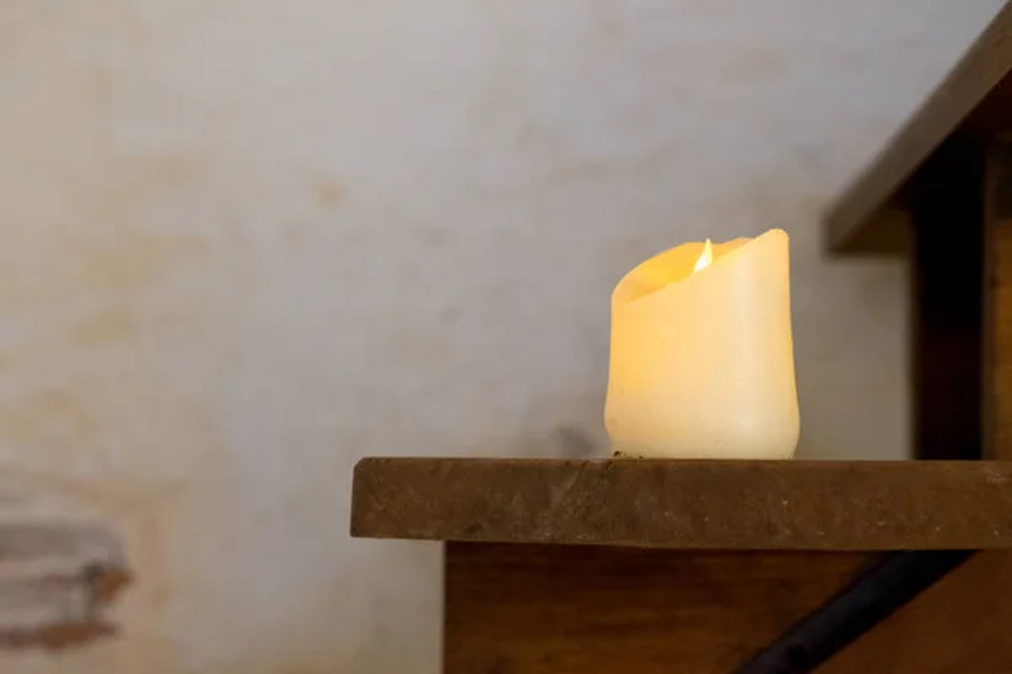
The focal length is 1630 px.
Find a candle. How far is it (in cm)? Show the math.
Position in the image: (705, 354)
Edges: (680, 457), (734, 240)
Span in pixels = √((734 - 680)² + (457 - 240)²) = 224 px
True span ≈ 9.0 cm
Depth = focal length · true span / span in pixels = 1630 · 9.0 / 224 = 65.5 cm
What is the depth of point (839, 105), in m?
0.92
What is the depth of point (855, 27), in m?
0.93
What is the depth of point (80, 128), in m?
0.95
